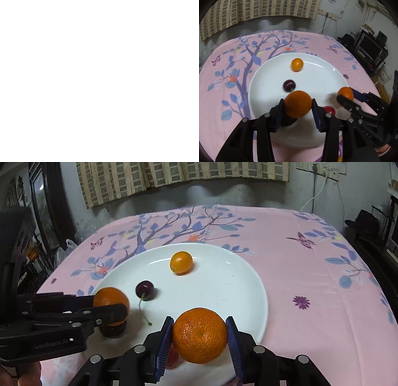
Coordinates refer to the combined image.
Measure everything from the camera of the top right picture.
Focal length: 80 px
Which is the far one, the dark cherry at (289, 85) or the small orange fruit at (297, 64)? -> The more distant is the small orange fruit.
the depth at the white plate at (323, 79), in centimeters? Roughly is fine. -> 22 cm, roughly.
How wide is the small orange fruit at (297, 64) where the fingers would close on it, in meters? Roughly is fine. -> I'd put it at 0.04 m.
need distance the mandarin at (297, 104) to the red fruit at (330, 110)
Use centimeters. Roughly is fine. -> Roughly 8 cm.
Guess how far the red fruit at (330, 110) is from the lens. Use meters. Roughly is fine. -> The red fruit at (330, 110) sits about 0.14 m away.
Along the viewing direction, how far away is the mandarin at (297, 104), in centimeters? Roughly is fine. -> It's about 10 cm away.
